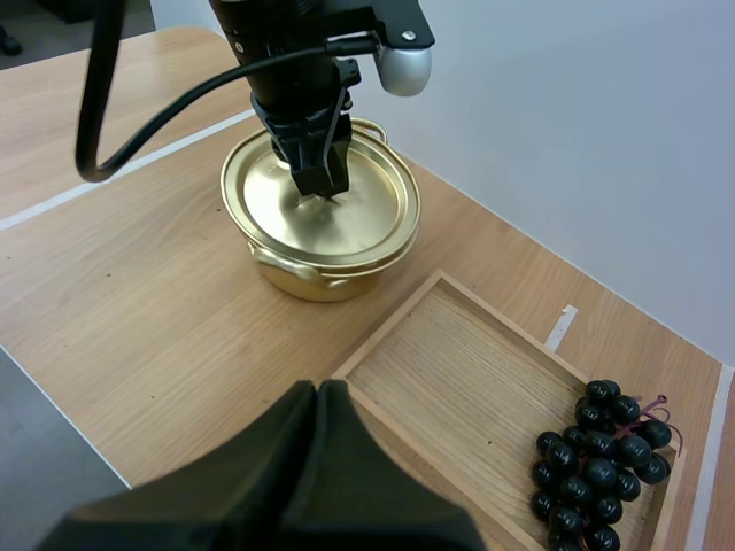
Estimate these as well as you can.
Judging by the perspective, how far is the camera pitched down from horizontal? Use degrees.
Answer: around 51°
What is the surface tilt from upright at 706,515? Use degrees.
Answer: around 90°
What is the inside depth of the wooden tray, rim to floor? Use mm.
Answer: around 15 millimetres
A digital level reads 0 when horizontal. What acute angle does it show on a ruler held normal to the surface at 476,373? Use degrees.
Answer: around 89°
